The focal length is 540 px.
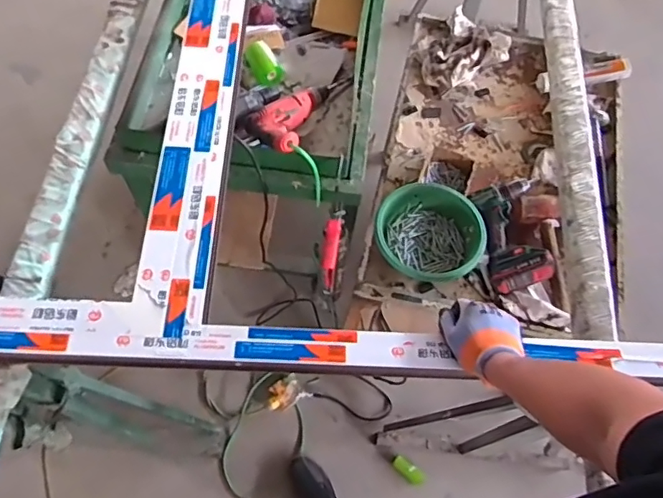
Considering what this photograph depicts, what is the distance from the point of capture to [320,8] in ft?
4.31

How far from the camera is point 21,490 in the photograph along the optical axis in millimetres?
1432

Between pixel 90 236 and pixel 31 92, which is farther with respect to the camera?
pixel 31 92

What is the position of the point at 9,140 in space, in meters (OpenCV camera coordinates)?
(-1.345, -0.454, 2.253)

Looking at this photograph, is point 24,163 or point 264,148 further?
point 24,163

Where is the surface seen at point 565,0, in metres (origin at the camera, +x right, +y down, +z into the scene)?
(0.526, -0.559, 1.212)

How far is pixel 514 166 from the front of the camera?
51.23 inches

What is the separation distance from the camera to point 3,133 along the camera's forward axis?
7.316 feet

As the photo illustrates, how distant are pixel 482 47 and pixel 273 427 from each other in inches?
46.88

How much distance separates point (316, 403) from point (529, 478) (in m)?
0.64

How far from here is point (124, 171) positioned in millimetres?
1125

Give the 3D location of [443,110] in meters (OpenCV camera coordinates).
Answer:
(0.285, -0.352, 1.375)

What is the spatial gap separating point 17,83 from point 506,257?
2.08m

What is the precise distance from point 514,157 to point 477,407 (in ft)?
1.97

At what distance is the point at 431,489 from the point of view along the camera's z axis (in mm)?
1524

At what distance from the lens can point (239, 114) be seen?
1156 millimetres

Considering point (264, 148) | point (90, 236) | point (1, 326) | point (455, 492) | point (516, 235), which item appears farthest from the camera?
point (90, 236)

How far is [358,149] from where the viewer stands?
3.747ft

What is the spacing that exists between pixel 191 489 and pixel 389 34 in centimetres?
196.5

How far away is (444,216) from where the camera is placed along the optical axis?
1.20 metres

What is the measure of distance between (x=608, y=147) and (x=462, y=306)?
79.6cm

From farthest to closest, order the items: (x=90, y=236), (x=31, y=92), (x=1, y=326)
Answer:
(x=31, y=92), (x=90, y=236), (x=1, y=326)

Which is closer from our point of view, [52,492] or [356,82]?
[356,82]
